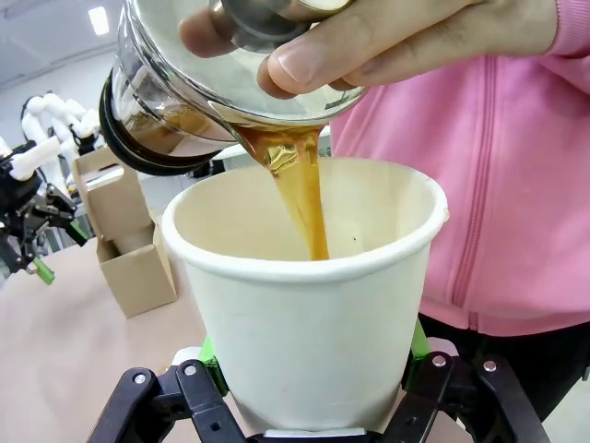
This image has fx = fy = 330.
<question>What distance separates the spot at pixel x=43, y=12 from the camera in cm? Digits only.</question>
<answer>273.7</answer>
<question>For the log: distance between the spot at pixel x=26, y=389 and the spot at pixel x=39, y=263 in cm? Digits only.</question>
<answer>16.8</answer>
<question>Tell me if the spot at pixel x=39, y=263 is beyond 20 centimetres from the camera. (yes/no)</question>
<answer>Yes.</answer>
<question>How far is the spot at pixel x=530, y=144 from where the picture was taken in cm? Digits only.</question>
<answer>17.7</answer>
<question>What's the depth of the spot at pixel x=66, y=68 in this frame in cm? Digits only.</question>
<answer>456.9</answer>
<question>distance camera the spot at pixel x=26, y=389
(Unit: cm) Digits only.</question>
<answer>29.0</answer>
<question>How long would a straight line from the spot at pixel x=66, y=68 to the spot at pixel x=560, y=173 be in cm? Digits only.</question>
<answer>679.3</answer>
